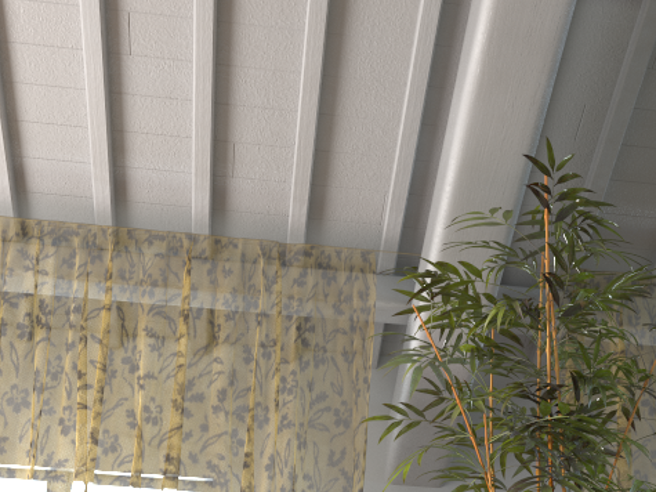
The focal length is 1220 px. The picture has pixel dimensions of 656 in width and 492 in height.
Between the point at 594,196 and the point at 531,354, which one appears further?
the point at 531,354

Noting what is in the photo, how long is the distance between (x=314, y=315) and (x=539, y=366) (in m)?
7.76

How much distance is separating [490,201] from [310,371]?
25.1 ft

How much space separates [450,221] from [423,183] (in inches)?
26.5

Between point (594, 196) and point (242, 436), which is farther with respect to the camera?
point (242, 436)

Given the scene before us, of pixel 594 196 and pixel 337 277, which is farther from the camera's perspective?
pixel 337 277

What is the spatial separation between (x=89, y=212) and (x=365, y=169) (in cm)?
127

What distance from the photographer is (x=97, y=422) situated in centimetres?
1929

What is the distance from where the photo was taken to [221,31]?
4863mm

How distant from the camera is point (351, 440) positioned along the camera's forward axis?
12106 mm

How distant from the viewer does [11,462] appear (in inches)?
517

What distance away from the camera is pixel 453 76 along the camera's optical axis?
4.96 meters

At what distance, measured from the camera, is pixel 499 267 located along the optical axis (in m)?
4.92

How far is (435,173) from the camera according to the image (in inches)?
210

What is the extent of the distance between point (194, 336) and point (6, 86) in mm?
8095

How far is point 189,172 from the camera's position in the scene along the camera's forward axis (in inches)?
213

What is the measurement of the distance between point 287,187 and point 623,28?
1.62 meters

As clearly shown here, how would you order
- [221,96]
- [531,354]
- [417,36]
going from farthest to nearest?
1. [531,354]
2. [221,96]
3. [417,36]

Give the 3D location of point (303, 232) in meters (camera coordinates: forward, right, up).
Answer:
(5.55, -0.11, 0.06)

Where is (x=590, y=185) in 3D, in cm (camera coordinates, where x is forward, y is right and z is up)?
(527, 114, 26)

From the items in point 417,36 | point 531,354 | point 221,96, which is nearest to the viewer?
point 417,36

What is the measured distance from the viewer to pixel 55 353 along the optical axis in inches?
531

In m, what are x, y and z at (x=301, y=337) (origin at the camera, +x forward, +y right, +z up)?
(12.22, -0.25, -0.91)
